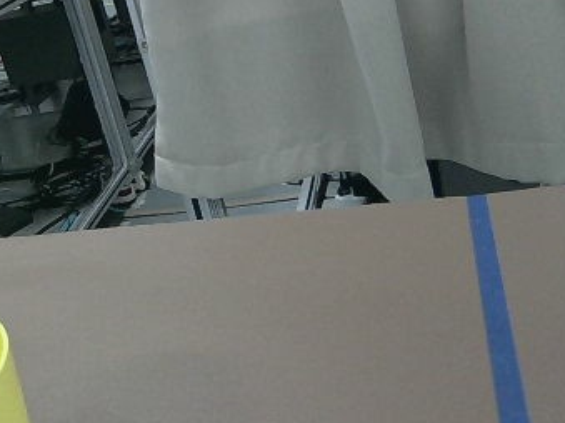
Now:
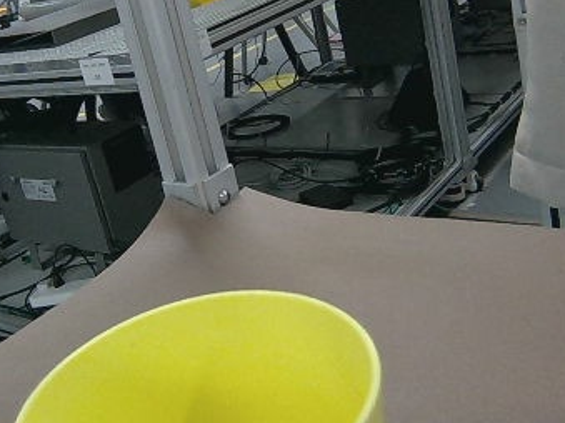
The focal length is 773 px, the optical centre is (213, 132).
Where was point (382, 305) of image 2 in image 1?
[27, 310]
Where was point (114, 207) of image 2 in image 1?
out of view
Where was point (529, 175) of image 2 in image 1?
[169, 175]
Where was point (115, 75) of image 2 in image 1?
out of view
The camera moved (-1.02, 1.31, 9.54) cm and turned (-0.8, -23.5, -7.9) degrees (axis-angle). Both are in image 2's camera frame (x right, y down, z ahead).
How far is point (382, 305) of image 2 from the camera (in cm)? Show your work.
Match in image 1: (27, 310)
Lens distortion: small
Corrected for the turn = (27, 310) rotated by (0.8, 23.5, 7.9) degrees = (326, 291)
Disparity in x = 326 − 382 = -56 px
Pixels from centre = 326 − 213 = 113 px
Depth = (focal length × move right − pixels from centre × move ahead) / disparity = (773 × (-1.02) − 113 × 9.54) / (-56) = (-788.46 − 1078.02) / (-56) = -1866.48 / (-56) = 33.3 cm
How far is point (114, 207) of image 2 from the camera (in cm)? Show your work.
Match in image 1: out of view, so can't triangulate
Estimated depth ≈ 201.4 cm
